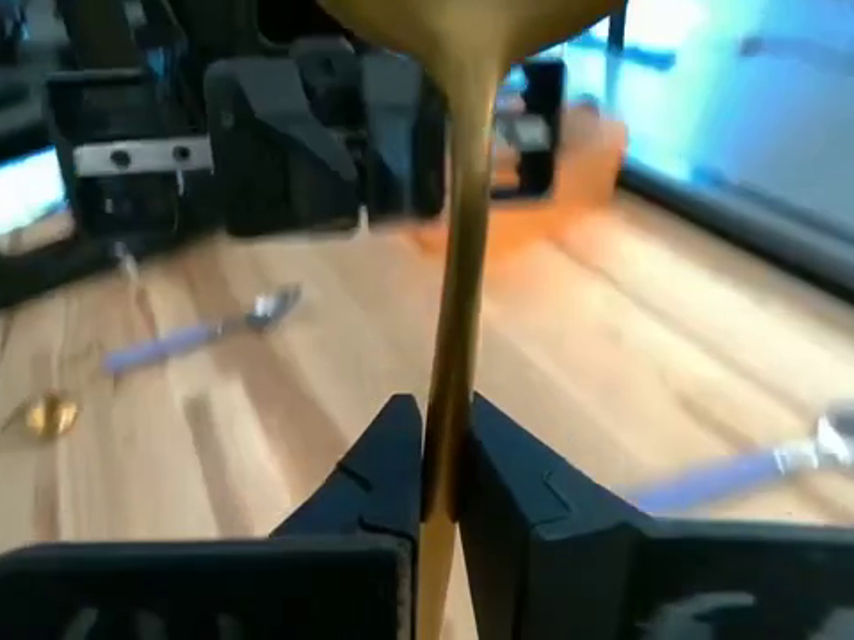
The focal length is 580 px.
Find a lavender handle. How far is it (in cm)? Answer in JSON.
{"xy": [180, 340], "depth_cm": 46.0}
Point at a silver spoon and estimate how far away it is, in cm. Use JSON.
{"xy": [274, 303], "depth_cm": 47.2}
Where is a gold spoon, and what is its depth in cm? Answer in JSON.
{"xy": [468, 36], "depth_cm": 8.5}
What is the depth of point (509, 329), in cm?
40.9
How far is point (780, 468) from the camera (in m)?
0.298
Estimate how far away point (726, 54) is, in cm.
274.6
